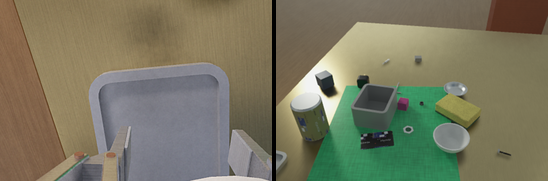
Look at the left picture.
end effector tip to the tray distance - 5.2 centimeters
